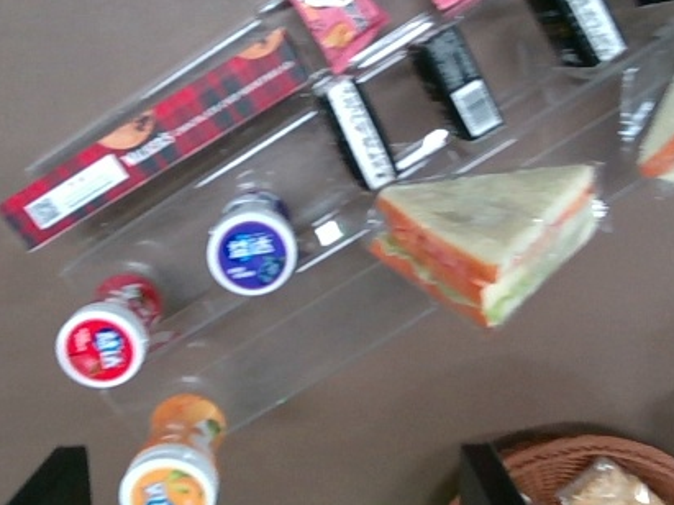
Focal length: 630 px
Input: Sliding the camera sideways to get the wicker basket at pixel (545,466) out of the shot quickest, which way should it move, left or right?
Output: left
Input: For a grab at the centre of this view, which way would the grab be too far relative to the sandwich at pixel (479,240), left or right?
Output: left
